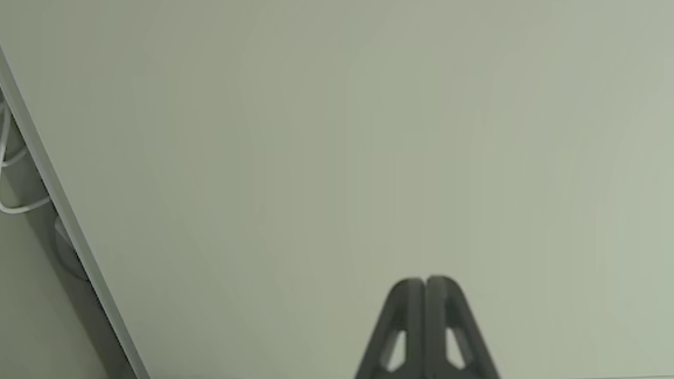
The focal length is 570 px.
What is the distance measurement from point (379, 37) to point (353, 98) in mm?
75

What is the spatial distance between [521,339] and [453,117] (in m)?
0.369

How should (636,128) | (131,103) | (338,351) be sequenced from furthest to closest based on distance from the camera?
(338,351) → (131,103) → (636,128)

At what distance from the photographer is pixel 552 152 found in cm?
66.3

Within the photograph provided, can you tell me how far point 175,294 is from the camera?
0.844 m

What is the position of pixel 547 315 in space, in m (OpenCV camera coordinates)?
(0.304, 0.182, 0.778)

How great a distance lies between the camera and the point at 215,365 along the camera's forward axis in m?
0.906

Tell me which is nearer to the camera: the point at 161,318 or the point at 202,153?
the point at 202,153

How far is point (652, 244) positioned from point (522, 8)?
0.359 m

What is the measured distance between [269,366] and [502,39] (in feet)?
1.952

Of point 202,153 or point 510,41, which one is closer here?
point 510,41

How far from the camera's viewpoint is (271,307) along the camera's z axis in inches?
32.85

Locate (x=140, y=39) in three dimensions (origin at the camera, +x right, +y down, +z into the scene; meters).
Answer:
(-0.205, -0.158, 0.672)

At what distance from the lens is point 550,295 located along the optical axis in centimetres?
76.1

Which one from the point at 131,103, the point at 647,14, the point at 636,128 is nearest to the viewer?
the point at 647,14

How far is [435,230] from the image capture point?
736 millimetres

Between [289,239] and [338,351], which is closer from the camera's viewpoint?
[289,239]

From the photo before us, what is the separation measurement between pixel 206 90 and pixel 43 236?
356mm

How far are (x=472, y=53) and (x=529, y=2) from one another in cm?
7.8

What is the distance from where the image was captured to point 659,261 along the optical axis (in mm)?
710

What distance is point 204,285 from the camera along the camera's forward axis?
2.719 feet

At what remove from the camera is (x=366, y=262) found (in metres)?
0.777

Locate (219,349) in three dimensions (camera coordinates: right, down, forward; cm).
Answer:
(-17.7, 24.5, 88.9)
